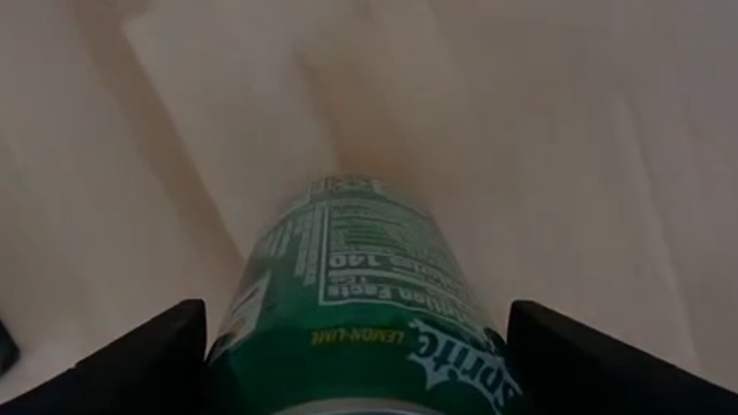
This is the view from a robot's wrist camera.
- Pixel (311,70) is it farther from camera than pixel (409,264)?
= Yes.
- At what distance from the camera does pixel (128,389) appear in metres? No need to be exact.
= 0.07
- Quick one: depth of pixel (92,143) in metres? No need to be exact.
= 0.18
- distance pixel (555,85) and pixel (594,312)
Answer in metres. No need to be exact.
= 0.08
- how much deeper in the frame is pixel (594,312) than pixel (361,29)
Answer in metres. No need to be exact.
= 0.03
